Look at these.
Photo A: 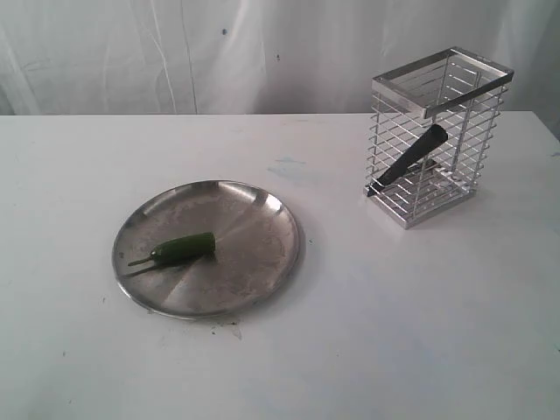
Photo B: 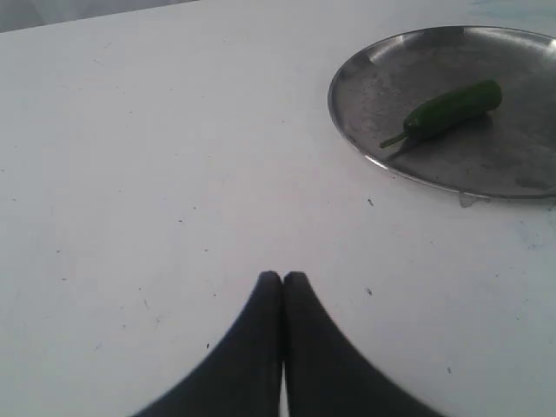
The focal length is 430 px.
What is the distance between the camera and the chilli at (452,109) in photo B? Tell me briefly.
Maybe 0.345 m.

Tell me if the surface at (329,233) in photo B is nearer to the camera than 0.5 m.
yep

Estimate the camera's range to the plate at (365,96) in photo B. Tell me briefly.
About 0.405 m.

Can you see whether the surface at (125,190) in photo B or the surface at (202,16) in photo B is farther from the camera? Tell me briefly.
The surface at (202,16) in photo B, by depth.

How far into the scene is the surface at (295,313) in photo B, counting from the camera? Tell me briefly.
The surface at (295,313) in photo B sits about 0.091 m away.

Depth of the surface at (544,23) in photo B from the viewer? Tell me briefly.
About 0.500 m from the camera.

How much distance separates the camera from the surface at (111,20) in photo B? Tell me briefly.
0.639 m, roughly.

